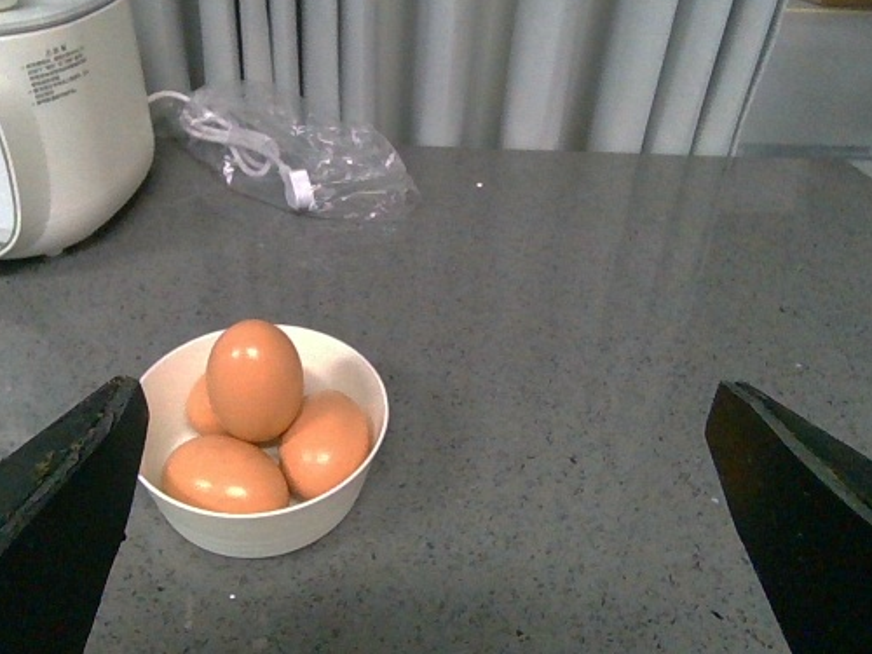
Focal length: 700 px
Query: Before approaching the bowl located at [325, 517], how far must I move horizontally and vertically to be lined up?
Result: Left: 22 millimeters, down: 171 millimeters.
Query: How far should I advance the hand so its fingertips are level with the bowl located at [325, 517]?
Result: About 115 millimeters.
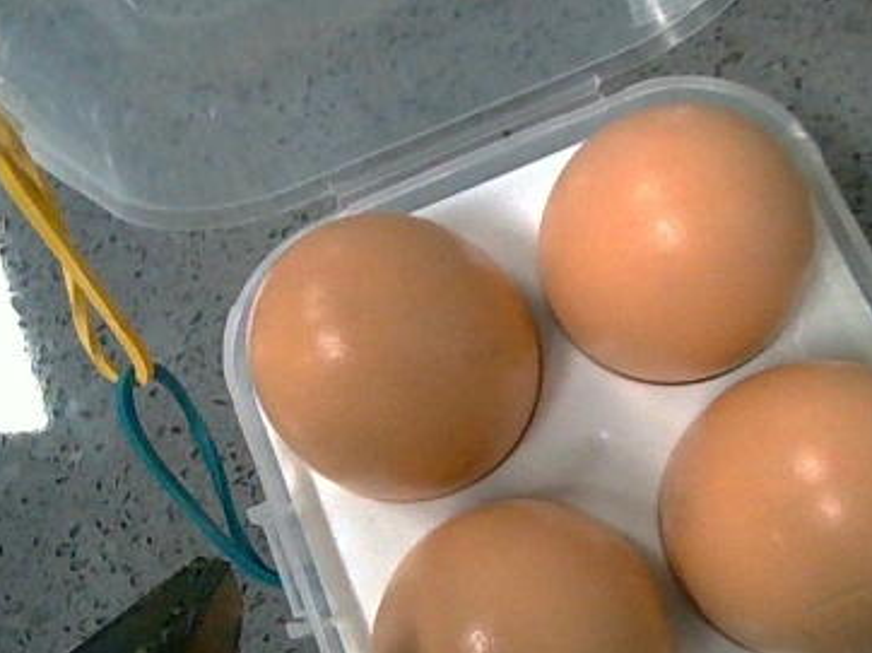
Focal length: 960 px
Query: Before approaching the smooth orange-brown egg located at [521, 649], how far must I move horizontally and vertically to be lined up?
Result: Left: 9 millimeters, down: 18 millimeters.
Query: How far should I advance the hand so its fingertips are level with the smooth orange-brown egg located at [521, 649]?
Result: About 9 millimeters.
